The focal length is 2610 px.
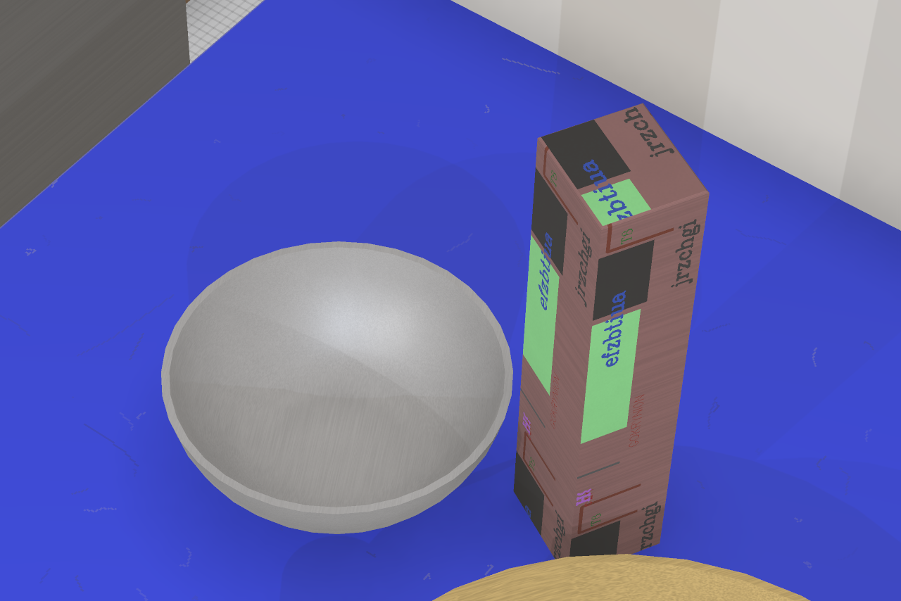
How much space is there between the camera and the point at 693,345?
1035 mm

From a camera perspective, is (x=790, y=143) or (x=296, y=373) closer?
(x=296, y=373)

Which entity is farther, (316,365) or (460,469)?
(316,365)

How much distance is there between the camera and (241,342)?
100.1cm

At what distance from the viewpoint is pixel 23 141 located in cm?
126.3

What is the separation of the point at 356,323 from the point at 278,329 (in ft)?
0.100

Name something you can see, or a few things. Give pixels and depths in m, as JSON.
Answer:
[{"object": "bowl", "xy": [337, 385], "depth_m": 1.012}]

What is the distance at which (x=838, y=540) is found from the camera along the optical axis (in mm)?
975

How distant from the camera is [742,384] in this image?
3.355ft

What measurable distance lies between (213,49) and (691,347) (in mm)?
259

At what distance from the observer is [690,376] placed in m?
1.025

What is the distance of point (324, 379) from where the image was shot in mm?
1013

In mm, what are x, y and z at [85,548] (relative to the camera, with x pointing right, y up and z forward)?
(-135, -92, 964)

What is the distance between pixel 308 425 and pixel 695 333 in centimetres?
16.1

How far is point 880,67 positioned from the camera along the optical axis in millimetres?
1027

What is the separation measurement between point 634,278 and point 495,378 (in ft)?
0.468

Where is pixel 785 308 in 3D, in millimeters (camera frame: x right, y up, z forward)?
(135, -3, 1049)
